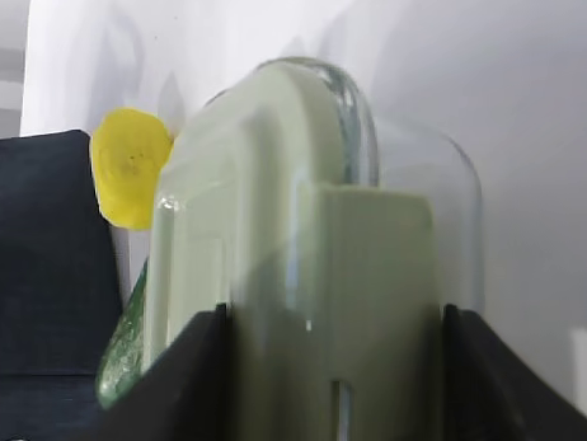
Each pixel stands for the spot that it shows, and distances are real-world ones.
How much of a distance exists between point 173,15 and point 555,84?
286 mm

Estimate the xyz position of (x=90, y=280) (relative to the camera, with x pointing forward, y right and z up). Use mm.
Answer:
(407, -127, -38)

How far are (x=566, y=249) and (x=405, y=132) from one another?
0.063 meters

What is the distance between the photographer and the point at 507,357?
94 millimetres

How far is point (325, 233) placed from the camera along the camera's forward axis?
0.099 m

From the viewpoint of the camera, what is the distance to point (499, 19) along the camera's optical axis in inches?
5.90

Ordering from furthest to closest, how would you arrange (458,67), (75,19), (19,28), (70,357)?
1. (19,28)
2. (75,19)
3. (70,357)
4. (458,67)

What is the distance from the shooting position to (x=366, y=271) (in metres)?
0.102

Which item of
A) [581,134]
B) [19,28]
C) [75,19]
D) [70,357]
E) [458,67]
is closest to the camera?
[581,134]

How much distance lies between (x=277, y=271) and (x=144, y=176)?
0.759ft

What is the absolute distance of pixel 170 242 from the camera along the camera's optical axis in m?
0.165

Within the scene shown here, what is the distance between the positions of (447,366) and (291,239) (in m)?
0.034

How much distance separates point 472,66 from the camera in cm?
15.7

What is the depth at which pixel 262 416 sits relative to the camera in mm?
107

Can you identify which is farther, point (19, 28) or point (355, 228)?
point (19, 28)

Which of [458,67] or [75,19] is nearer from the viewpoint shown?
[458,67]

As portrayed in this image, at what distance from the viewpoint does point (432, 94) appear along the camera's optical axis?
6.69 inches

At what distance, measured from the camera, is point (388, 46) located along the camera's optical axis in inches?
7.45

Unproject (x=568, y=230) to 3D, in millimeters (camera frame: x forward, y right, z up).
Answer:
(130, 59, -2)

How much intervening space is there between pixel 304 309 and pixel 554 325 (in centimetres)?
6.4

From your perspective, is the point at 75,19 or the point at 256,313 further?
the point at 75,19

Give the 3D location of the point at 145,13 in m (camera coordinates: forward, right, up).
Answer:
(0.426, -0.098, 0.138)
